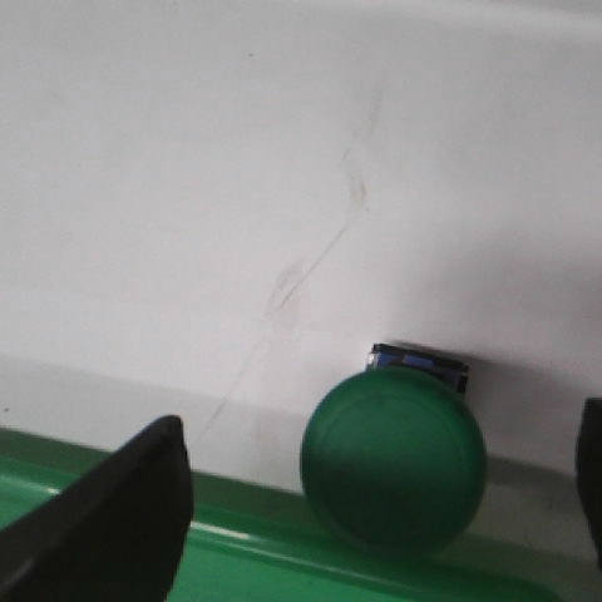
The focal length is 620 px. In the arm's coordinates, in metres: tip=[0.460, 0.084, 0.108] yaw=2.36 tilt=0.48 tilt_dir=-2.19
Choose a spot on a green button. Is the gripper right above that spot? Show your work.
Green button: at (394, 457)
Spot straight below the gripper: (397, 448)
Gap right in the picture: about -0.001 m
Gap up in the picture: about -0.002 m
Picture right, in the arm's axes = (cos(yaw), sin(yaw)) = (cos(2.36), sin(2.36)) = (-0.710, 0.704)
Picture up, in the arm's axes = (-sin(yaw), cos(yaw)) = (-0.704, -0.710)
Move = gap right * picture right + gap up * picture up = -0.001 * (-0.710, 0.704) + (-0.002) * (-0.704, -0.710) = (0.002, 0.001) m
New position = tip + move = (0.460, 0.084) + (0.002, 0.001) = (0.462, 0.085) m
Distance to move = sqrt(0.002^2 + 0.001^2) = 0.002 m
Lined up (within 0.02 m)? 0.002 < 0.02, so yes
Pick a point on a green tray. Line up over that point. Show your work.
Green tray: at (257, 546)
Spot straight below the gripper: (397, 448)
Gap right in the picture: about -0.044 m
Gap up in the picture: about -0.034 m
Picture right, in the arm's axes = (cos(yaw), sin(yaw)) = (cos(2.36), sin(2.36)) = (-0.710, 0.704)
Picture up, in the arm's axes = (-sin(yaw), cos(yaw)) = (-0.704, -0.710)
Move = gap right * picture right + gap up * picture up = -0.044 * (-0.710, 0.704) + (-0.034) * (-0.704, -0.710) = (0.055, -0.007) m
New position = tip + move = (0.460, 0.084) + (0.055, -0.007) = (0.515, 0.077) m
Distance to move = sqrt(0.055^2 + (-0.007)^2) = 0.055 m
Already lined up (within 0.02 m)? 0.055 >= 0.02, so no
